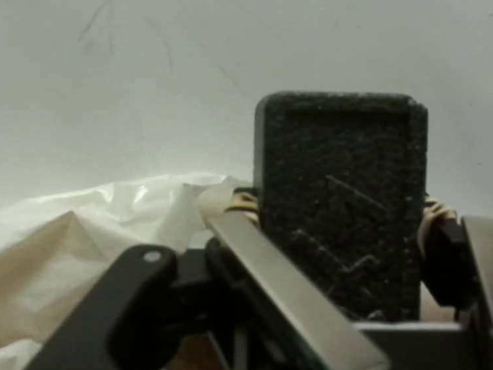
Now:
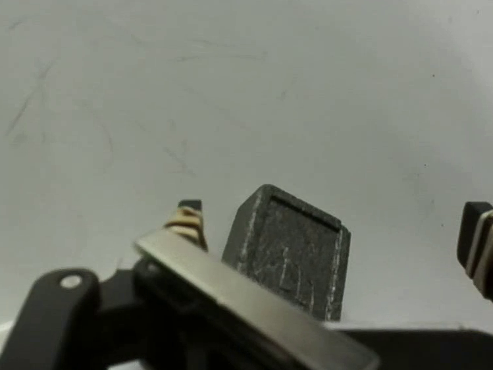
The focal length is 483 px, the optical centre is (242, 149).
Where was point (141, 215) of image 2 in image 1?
[194, 126]
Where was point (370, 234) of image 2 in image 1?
hidden
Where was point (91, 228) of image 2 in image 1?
[149, 133]
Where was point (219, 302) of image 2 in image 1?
on the gripper
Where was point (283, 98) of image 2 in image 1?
[335, 27]
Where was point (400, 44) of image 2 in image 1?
out of view
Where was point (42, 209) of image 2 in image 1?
[107, 112]
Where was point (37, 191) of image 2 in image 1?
[103, 96]
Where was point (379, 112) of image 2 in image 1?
[429, 48]
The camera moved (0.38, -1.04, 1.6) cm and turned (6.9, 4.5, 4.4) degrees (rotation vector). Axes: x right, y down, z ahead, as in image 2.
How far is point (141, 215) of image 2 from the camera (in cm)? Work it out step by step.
Same point in image 1: (194, 126)
Lens distortion: small
With the camera's turn undone = (194, 126) rotated by (-6.9, -4.5, -4.4) degrees = (156, 190)
Disparity in y = 190 − 215 = -25 px
Pixels from centre = 190 − 149 = 41 px
Depth = (focal length × move down − pixels from centre × move ahead) ÷ disparity = (483 × (-1.04) − 41 × 1.6) ÷ (-25) = (-502.32 − 65.6) ÷ (-25) = -567.92 ÷ (-25) = 22.7 cm
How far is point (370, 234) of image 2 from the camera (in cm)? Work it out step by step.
Same point in image 1: hidden, so can't triangulate
Depth ≈ 27.2 cm
